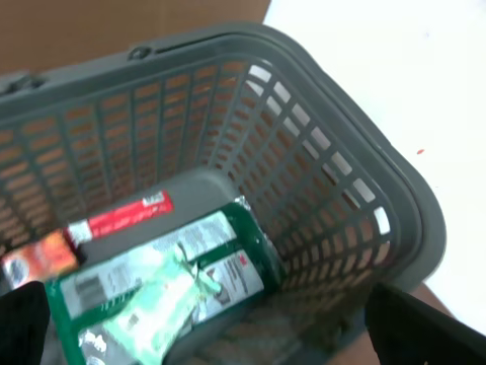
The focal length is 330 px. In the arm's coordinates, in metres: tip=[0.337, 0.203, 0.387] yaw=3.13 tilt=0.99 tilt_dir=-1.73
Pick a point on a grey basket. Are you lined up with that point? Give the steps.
Grey basket: pixel (209, 116)
Going straight down, the gripper lands at: (142, 353)
Error right in the picture: about 0.051 m
Error up in the picture: about 0.274 m
Picture right, in the arm's axes = (cos(yaw), sin(yaw)) = (cos(3.13), sin(3.13)) = (-1.000, 0.012)
Picture up, in the arm's axes = (-sin(yaw), cos(yaw)) = (-0.012, -1.000)
Move = error right * picture right + error up * picture up = 0.051 * (-1.000, 0.012) + 0.274 * (-0.012, -1.000) = (-0.054, -0.273) m
Goal = tip + move = (0.337, 0.203) + (-0.054, -0.273) = (0.283, -0.070) m
Distance to move = sqrt((-0.054)^2 + (-0.273)^2) = 0.278 m
Lined up (within 0.02 m)? 0.278 >= 0.02, so no
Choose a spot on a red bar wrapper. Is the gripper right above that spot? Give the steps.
Red bar wrapper: pixel (154, 206)
Going straight down, the gripper lands at: (142, 353)
Error right in the picture: about -0.002 m
Error up in the picture: about 0.198 m
Picture right, in the arm's axes = (cos(yaw), sin(yaw)) = (cos(3.13), sin(3.13)) = (-1.000, 0.012)
Picture up, in the arm's axes = (-sin(yaw), cos(yaw)) = (-0.012, -1.000)
Move = error right * picture right + error up * picture up = -0.002 * (-1.000, 0.012) + 0.198 * (-0.012, -1.000) = (0.000, -0.198) m
Goal = tip + move = (0.337, 0.203) + (0.000, -0.198) = (0.337, 0.005) m
Distance to move = sqrt(0.000^2 + (-0.198)^2) = 0.198 m
Lined up (within 0.02 m)? 0.198 >= 0.02, so no
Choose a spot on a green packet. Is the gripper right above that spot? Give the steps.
Green packet: pixel (226, 244)
Going straight down, the gripper lands at: (142, 353)
Error right in the picture: about 0.105 m
Error up in the picture: about 0.143 m
Picture right, in the arm's axes = (cos(yaw), sin(yaw)) = (cos(3.13), sin(3.13)) = (-1.000, 0.012)
Picture up, in the arm's axes = (-sin(yaw), cos(yaw)) = (-0.012, -1.000)
Move = error right * picture right + error up * picture up = 0.105 * (-1.000, 0.012) + 0.143 * (-0.012, -1.000) = (-0.107, -0.142) m
Goal = tip + move = (0.337, 0.203) + (-0.107, -0.142) = (0.230, 0.061) m
Distance to move = sqrt((-0.107)^2 + (-0.142)^2) = 0.178 m
Lined up (within 0.02 m)? 0.178 >= 0.02, so no
